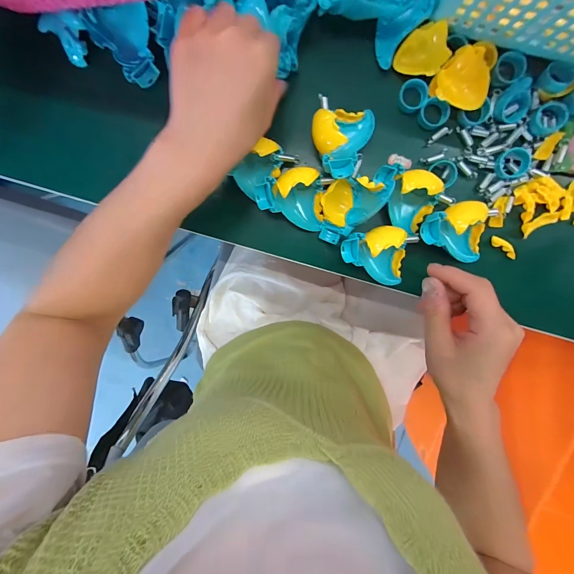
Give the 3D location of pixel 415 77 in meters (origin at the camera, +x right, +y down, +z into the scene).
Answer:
(0.118, -0.193, 0.254)

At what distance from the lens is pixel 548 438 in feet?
1.205

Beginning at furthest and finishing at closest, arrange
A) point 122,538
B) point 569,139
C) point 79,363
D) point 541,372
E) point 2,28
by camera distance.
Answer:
point 541,372, point 2,28, point 569,139, point 79,363, point 122,538

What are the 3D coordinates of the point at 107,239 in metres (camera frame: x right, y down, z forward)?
(-0.136, -0.036, 0.214)

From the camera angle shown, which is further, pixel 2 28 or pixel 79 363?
pixel 2 28

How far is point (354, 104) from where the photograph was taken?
28.0 centimetres

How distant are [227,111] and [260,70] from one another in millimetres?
35

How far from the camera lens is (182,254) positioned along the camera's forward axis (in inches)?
41.83

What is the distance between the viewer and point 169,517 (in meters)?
0.139

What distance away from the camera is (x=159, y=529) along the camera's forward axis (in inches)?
5.33

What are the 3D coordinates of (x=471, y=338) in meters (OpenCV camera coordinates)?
(0.140, 0.039, 0.211)

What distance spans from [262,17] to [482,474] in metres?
0.433

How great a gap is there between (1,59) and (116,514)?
446 mm

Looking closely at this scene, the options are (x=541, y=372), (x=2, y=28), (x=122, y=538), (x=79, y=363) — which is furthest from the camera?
(x=541, y=372)

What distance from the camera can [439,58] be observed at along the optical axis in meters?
0.246

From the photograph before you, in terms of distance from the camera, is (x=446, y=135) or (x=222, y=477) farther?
(x=446, y=135)

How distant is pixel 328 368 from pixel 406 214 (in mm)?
196

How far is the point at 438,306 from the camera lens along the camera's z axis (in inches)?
8.95

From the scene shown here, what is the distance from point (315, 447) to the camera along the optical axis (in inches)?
7.31

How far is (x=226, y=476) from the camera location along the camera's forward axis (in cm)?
15.6

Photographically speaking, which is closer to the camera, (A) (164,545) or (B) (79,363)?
(A) (164,545)

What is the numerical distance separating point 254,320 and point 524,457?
17.15 inches

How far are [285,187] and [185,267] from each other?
0.916 m
